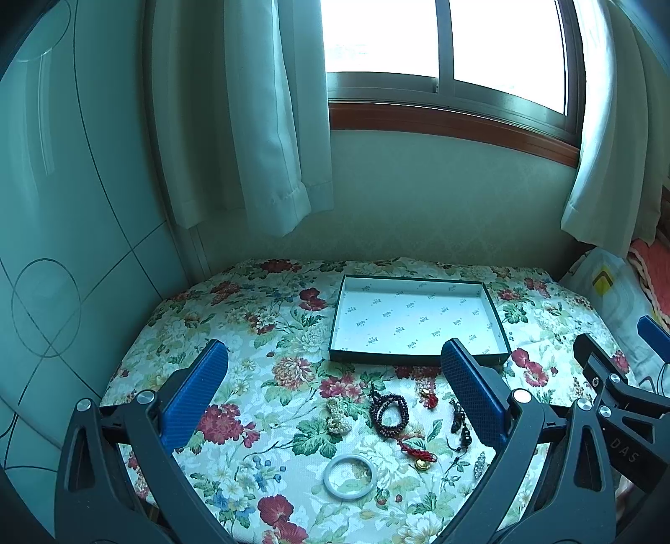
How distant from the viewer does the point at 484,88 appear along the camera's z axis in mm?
530

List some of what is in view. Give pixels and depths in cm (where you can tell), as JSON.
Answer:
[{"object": "floral cloth", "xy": [251, 334], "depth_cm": 48.2}, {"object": "glossy cabinet", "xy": [63, 209]}, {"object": "dark red bead bracelet", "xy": [389, 411]}, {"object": "empty dark-rimmed box tray", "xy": [492, 314], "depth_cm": 46.3}, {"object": "rhinestone clip", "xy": [480, 465], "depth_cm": 24.4}, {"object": "small red charm", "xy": [429, 397], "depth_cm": 35.3}]

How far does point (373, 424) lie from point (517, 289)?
21.10 inches

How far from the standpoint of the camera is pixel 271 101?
383 millimetres

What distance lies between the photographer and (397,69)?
0.576 m

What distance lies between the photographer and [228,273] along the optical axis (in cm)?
68.5

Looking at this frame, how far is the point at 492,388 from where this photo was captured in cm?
7.3

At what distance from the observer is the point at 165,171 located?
508 millimetres

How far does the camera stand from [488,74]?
514 millimetres

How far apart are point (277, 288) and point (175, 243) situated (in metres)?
0.412

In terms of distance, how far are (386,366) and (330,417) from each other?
0.432ft

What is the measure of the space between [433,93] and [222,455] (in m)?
0.939

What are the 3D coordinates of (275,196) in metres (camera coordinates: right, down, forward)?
(-0.113, -0.142, 0.472)

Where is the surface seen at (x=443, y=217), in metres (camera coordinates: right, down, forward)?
(0.312, -0.150, 0.682)

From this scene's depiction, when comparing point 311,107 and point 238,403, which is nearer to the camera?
point 238,403

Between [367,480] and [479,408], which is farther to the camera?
[367,480]

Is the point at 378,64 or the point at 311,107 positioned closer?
the point at 311,107

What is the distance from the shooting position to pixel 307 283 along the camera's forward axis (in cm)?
63.9
